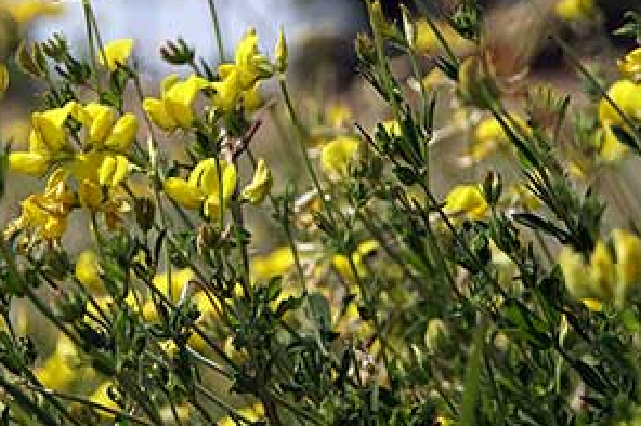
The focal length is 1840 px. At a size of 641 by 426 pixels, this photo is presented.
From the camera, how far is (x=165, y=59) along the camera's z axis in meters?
1.86

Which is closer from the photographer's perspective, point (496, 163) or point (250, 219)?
point (496, 163)

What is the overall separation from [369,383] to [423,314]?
134 millimetres

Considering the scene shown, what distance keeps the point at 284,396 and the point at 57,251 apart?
28cm

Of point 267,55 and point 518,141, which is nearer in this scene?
point 518,141

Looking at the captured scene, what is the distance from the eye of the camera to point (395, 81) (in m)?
1.70

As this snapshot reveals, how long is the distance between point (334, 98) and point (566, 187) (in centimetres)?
163

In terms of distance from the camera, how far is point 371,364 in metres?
1.79

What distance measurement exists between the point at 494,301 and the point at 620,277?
0.55 meters

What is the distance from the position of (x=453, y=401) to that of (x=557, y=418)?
0.34 m

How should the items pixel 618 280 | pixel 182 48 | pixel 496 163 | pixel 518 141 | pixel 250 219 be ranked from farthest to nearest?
1. pixel 250 219
2. pixel 496 163
3. pixel 182 48
4. pixel 518 141
5. pixel 618 280

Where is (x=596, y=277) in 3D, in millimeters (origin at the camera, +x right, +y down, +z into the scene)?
(169, 40, 1142)

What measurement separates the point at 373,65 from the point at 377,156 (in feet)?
0.28

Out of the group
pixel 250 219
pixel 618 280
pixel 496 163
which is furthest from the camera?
pixel 250 219

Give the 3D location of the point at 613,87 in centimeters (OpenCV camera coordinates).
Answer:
(34, -15, 219)

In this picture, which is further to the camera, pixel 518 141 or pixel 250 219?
pixel 250 219

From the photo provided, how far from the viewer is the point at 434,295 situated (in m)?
1.51

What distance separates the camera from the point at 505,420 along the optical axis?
158 centimetres

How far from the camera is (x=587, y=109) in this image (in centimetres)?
218

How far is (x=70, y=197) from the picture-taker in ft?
5.34

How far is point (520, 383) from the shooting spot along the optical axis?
151 cm

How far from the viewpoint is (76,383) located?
2463mm

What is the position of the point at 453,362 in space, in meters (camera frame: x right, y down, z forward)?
(0.12, 0.14, 1.68)
